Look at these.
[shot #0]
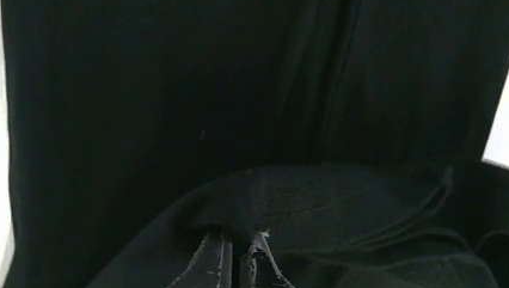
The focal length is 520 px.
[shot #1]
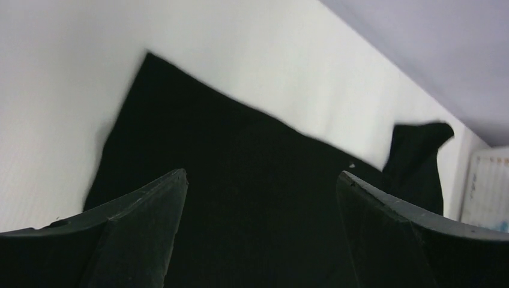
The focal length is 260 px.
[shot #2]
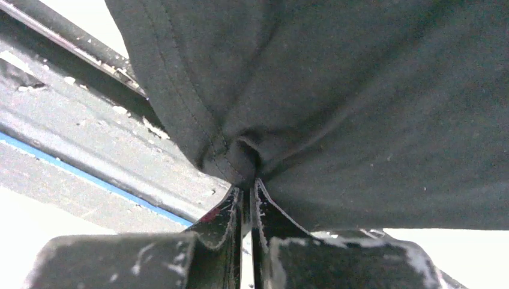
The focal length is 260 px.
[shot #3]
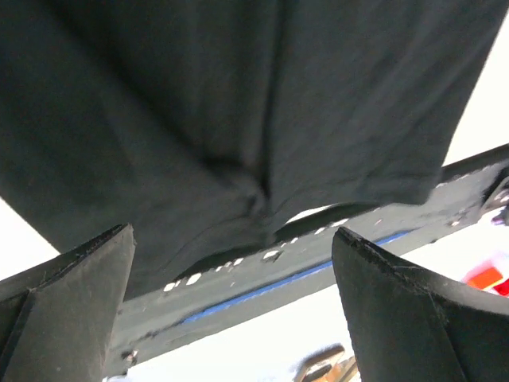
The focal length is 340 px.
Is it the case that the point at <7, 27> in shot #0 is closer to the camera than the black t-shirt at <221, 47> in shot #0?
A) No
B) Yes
B
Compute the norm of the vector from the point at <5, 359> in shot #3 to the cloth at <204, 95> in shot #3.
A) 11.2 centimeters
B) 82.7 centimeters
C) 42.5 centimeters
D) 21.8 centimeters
A
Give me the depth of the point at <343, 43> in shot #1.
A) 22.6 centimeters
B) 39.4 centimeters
B
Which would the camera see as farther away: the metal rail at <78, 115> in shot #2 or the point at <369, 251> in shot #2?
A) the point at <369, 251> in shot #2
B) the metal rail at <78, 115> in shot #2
B
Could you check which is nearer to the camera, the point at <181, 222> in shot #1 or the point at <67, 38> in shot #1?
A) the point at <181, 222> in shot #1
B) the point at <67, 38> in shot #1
B
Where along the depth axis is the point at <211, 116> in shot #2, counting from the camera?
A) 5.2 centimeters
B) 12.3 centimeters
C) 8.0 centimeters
B
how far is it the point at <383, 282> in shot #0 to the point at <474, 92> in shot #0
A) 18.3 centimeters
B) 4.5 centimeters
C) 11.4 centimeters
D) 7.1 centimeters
C
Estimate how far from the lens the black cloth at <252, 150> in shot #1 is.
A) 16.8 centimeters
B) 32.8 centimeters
B
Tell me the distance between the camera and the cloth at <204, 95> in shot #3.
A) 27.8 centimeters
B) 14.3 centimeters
B
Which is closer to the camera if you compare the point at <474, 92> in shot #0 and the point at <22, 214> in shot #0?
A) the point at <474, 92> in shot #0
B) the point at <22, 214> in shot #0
B
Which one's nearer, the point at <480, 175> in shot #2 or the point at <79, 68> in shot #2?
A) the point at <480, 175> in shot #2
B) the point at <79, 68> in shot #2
B
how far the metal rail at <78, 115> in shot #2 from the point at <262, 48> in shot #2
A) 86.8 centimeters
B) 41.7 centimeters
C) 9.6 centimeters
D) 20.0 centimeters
C
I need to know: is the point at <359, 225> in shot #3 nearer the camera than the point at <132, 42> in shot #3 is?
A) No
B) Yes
A
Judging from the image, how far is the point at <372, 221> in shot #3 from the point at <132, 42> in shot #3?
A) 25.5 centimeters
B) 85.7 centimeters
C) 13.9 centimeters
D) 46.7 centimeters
A
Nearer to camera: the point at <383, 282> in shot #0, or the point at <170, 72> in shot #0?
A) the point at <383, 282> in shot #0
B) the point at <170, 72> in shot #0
B
